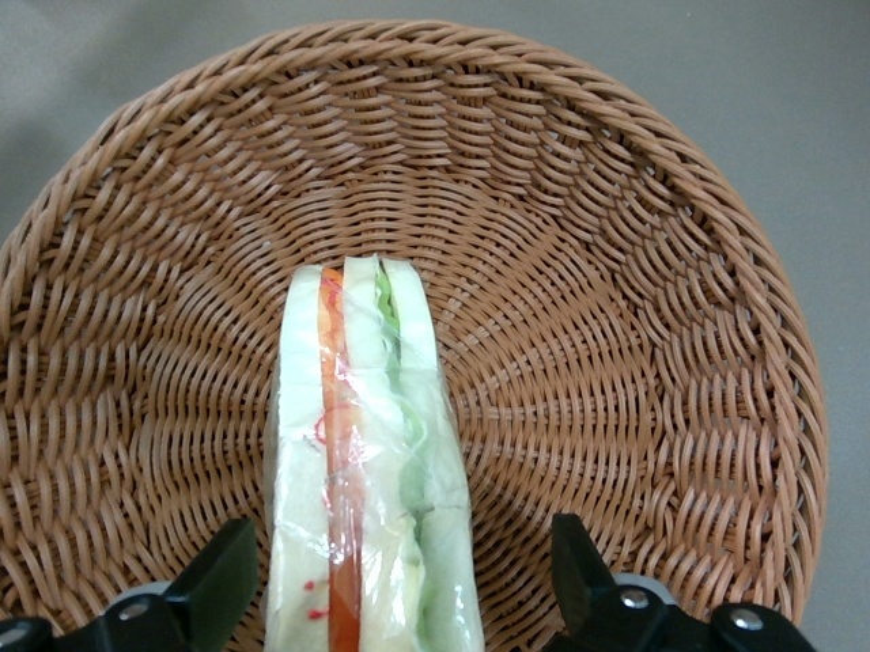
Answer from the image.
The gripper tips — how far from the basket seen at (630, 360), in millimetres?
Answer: 115 millimeters
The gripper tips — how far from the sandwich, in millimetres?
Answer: 39 millimeters
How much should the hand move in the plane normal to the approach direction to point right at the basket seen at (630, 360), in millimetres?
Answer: right by 92 millimeters and up by 31 millimeters
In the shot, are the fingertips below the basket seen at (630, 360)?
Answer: yes
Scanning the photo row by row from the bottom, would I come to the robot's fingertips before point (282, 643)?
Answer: no
